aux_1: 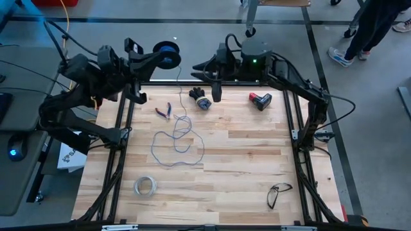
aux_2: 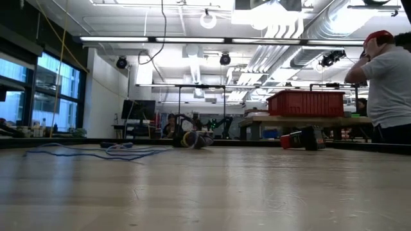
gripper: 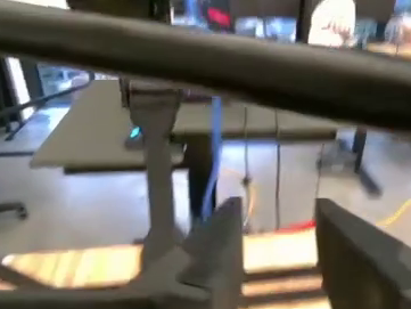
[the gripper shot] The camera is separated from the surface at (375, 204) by 2.13 m.
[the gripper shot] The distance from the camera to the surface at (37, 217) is 2.12 m.
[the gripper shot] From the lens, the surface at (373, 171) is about 2.46 m away.
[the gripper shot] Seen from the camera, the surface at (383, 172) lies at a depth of 2.44 m.
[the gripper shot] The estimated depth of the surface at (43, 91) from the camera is 3.20 m.
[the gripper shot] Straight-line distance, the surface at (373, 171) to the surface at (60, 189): 2.05 m.
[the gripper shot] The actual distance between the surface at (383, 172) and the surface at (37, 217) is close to 2.18 m.
